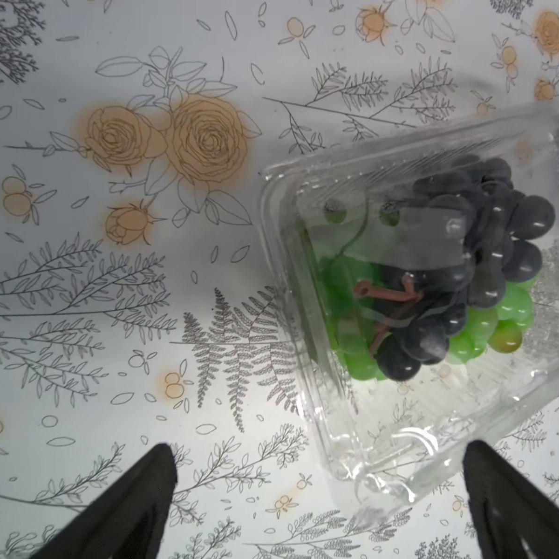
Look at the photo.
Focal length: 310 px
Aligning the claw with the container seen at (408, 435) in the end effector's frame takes 0.063 m right and 0.098 m down.
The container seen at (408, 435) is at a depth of 0.214 m.
